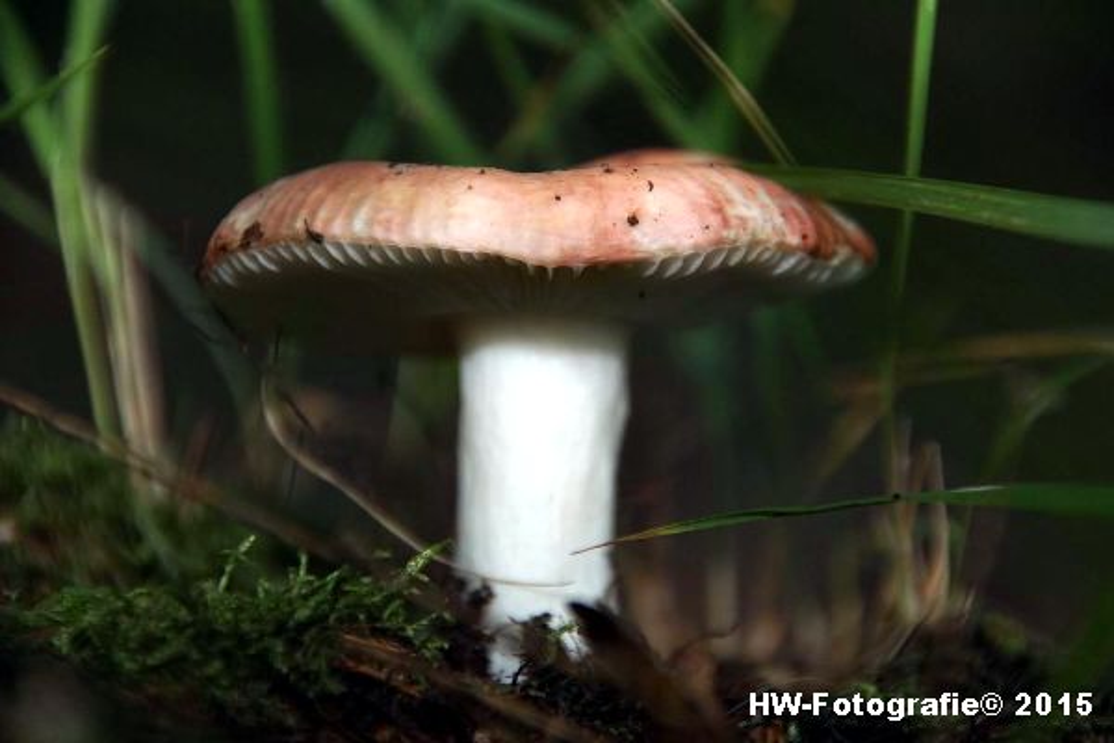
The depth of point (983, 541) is 22.5 cm.
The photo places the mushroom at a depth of 18.9 cm.
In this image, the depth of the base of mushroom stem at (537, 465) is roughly 18.9 cm.
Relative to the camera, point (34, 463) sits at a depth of 18.8 cm.
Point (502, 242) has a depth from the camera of 15.4 cm.
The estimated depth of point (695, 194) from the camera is 16.0 cm.
